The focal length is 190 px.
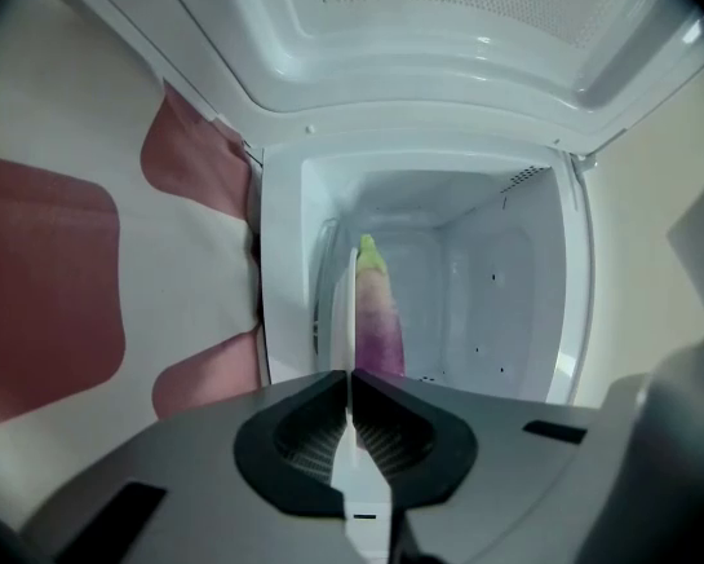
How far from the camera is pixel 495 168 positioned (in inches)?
4.40

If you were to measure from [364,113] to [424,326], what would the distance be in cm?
36.1

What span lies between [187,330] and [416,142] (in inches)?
6.22

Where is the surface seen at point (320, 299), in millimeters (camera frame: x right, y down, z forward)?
(-22, 13, 138)

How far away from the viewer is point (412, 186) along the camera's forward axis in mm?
208

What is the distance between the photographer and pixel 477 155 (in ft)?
0.328

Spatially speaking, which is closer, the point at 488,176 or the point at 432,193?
the point at 488,176

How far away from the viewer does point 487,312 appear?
23.1cm

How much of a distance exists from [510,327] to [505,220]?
115 millimetres

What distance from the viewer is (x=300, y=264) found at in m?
0.110

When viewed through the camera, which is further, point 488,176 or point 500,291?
point 500,291

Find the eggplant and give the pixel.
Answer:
(379, 318)

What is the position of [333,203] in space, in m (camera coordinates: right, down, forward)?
(-0.019, -0.083, 0.197)

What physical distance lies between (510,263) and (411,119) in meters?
0.177

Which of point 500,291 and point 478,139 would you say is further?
point 500,291

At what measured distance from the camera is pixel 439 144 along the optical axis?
95mm

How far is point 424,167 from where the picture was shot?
0.397ft

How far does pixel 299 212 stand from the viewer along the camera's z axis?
108 mm
